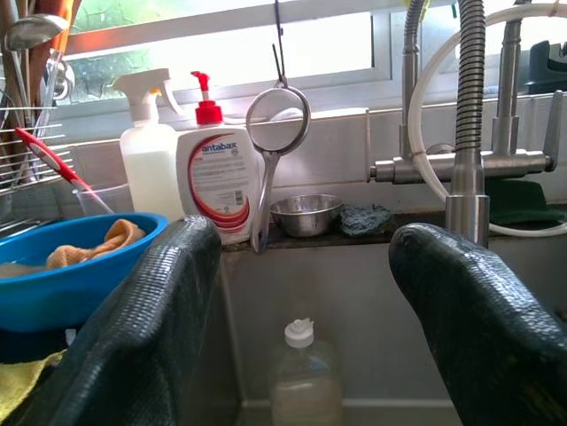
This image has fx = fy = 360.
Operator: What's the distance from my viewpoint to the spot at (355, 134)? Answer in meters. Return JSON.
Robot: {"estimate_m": 0.420}
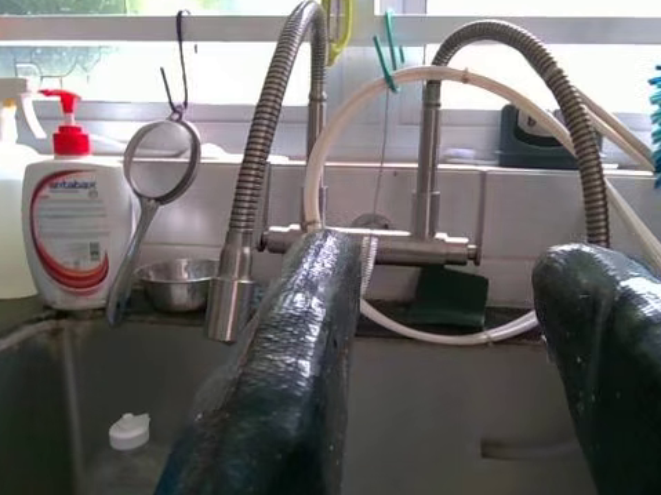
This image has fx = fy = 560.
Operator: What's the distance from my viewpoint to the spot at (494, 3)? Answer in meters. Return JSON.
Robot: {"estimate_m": 0.543}
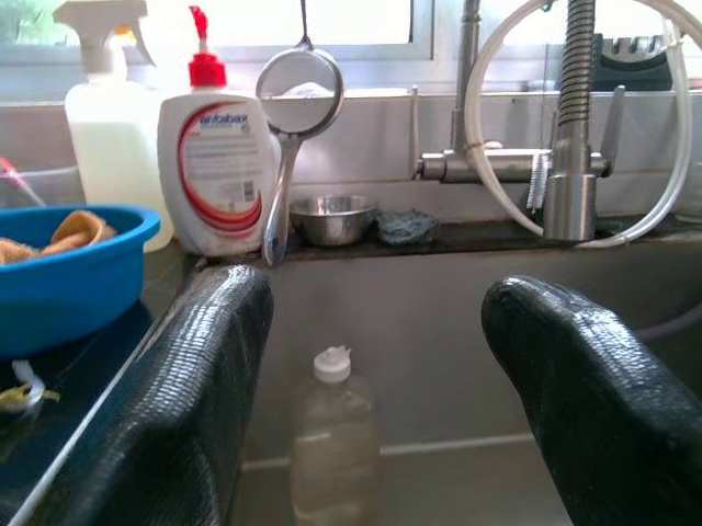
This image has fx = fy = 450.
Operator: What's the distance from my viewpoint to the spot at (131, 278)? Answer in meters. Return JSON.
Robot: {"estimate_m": 0.246}
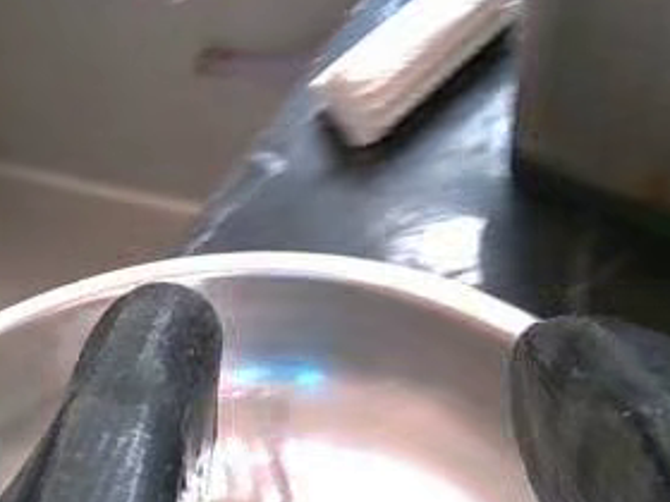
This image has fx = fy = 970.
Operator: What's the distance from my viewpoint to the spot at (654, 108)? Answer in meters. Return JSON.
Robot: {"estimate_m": 0.241}
